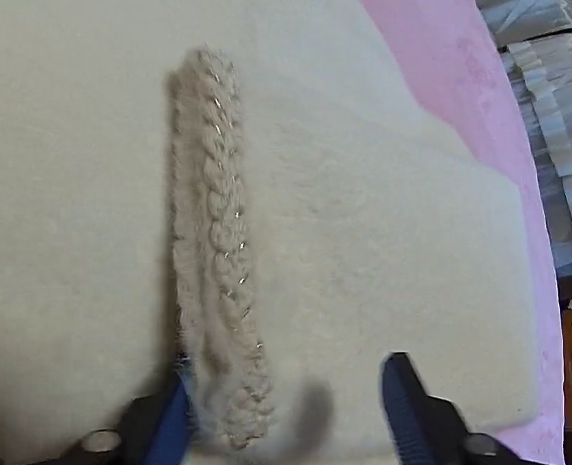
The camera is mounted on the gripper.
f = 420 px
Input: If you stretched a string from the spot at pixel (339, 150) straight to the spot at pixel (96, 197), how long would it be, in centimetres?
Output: 11.1 cm
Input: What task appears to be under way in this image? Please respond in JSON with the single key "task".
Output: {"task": "handling or folding a cream-coloured fabric item laid on a pink surface"}
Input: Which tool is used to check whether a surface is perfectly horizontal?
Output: A spirit level
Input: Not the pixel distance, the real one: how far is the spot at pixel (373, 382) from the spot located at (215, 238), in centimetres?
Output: 8.8 cm
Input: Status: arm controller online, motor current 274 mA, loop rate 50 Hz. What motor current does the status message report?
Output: 274 mA
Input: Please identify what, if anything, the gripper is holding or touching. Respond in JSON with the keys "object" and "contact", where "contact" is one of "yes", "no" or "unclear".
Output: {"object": "cream fabric item with a braided knit strip", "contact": "unclear"}
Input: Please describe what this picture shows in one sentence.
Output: The picture shows a soft cream-coloured fabric item with a beige braided knit strip lying on a pink surface, with two dark gripper fingers visible at the bottom edge.
